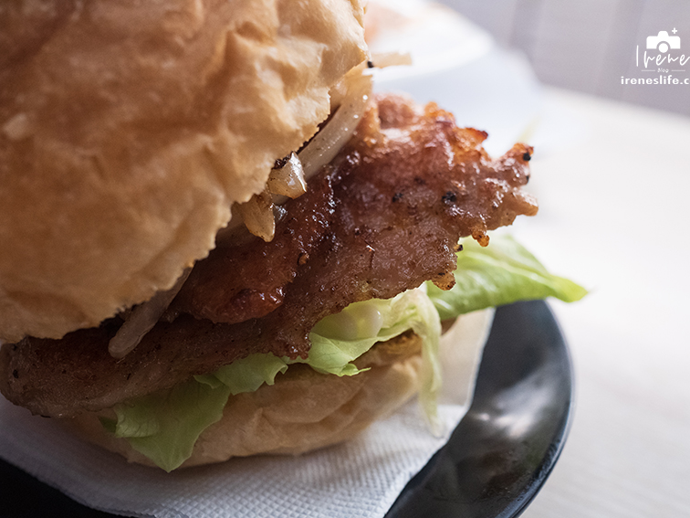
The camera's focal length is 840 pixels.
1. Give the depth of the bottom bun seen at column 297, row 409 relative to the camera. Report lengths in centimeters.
17.3cm.
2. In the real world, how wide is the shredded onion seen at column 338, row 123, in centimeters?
roughly 0.6cm
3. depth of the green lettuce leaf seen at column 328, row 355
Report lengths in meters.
That's 0.168m.
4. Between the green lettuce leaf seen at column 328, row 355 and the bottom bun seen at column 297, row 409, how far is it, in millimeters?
~14mm
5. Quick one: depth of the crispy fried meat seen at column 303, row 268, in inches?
Looks like 6.7in.
